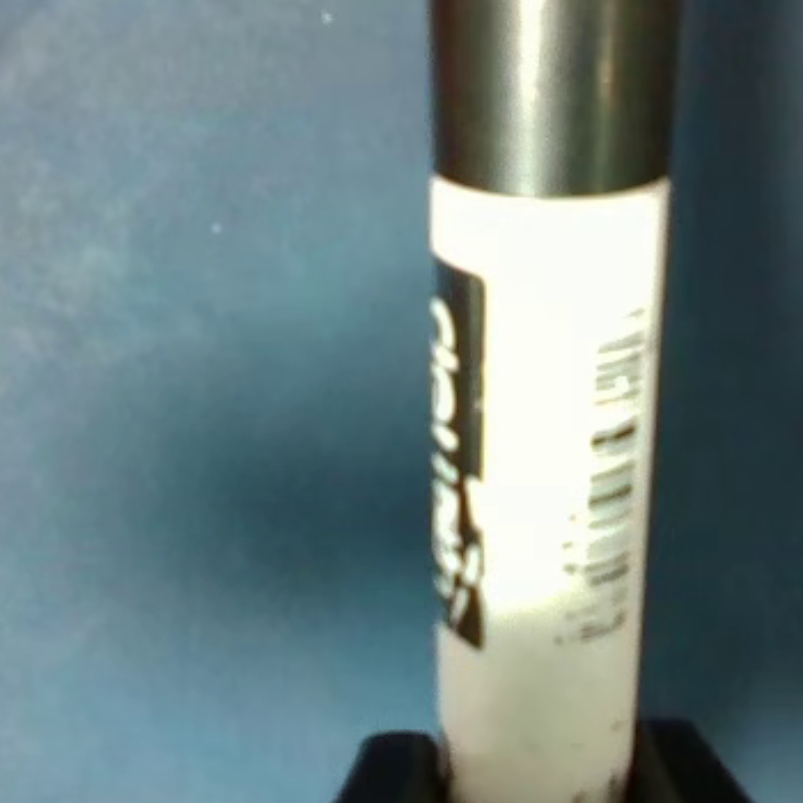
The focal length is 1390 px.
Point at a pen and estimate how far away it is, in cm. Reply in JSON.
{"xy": [556, 28], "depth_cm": 8.0}
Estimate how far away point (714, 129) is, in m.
0.12
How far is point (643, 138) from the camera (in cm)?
8.4
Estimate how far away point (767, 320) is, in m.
0.13
